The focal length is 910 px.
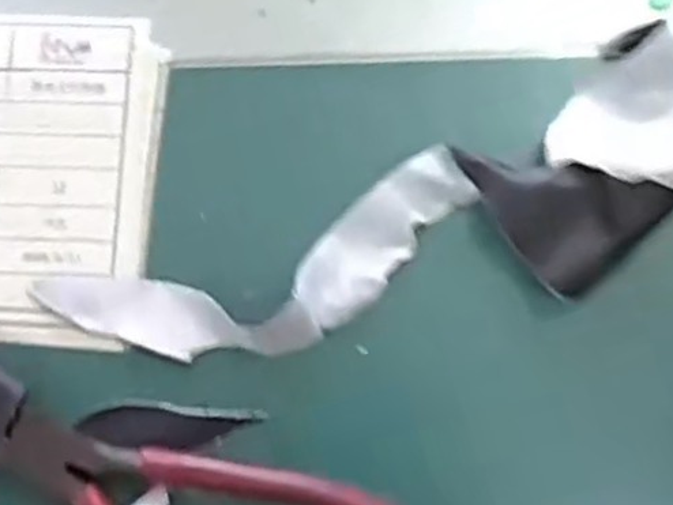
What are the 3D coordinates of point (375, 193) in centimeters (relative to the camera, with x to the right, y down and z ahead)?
(1.2, -1.9, 29.4)

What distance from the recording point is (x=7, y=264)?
29.3 centimetres

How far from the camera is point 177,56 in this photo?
30.8 cm

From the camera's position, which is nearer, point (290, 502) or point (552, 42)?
point (290, 502)

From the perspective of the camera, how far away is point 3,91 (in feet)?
1.002

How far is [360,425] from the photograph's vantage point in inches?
11.34

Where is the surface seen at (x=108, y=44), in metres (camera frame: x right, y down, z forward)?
(-0.078, -0.071, 0.309)

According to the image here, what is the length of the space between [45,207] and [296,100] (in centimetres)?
9.0

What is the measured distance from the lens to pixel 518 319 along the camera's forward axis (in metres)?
0.301

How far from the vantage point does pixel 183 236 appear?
296 millimetres

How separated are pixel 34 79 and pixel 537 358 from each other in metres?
0.192

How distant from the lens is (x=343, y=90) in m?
0.308

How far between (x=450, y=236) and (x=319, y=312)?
49mm

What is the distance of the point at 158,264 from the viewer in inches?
11.56

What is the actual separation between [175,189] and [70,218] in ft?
0.116

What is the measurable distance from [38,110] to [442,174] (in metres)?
0.136

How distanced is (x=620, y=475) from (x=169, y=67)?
0.663 ft

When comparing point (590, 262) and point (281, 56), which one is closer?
point (590, 262)

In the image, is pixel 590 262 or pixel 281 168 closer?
pixel 590 262

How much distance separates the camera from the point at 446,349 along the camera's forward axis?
0.298m

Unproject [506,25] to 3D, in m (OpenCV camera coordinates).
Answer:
(0.057, -0.077, 0.307)
